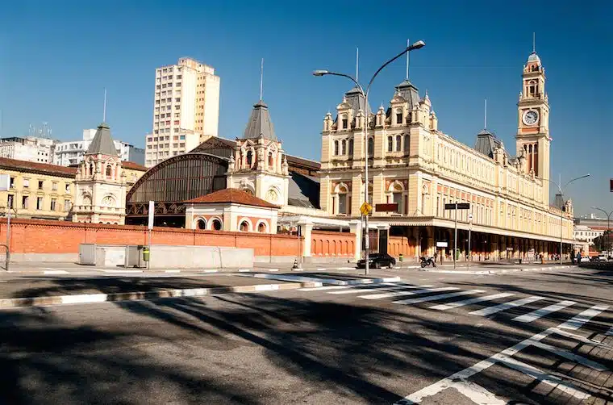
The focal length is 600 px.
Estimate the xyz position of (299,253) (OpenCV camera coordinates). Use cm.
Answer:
(-55, 409, 4756)

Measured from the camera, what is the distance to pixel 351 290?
21.7 m

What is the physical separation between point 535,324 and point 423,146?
60361mm

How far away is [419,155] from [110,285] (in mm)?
57328

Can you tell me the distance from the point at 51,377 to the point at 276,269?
93.5ft

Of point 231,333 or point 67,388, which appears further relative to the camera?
point 231,333

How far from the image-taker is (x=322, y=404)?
666cm

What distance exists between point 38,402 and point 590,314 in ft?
52.6

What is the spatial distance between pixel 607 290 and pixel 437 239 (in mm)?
49510

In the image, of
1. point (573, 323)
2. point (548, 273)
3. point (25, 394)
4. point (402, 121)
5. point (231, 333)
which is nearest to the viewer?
point (25, 394)

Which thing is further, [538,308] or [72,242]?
[72,242]

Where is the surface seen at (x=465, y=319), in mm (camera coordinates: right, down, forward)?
(3900, 2853, 14578)

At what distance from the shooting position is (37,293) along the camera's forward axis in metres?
15.0

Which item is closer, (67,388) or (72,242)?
(67,388)

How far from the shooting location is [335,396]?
23.0 feet

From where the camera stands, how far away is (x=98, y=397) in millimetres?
6484

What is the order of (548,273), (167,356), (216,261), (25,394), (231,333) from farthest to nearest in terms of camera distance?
(548,273), (216,261), (231,333), (167,356), (25,394)

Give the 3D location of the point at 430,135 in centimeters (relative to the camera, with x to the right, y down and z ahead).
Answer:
(1563, -840, 7519)

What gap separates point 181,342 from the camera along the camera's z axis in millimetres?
9688

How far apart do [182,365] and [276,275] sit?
19710 mm

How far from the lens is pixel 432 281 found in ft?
95.6

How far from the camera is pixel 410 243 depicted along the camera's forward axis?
74.7 metres

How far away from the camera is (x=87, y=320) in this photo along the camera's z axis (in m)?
11.6
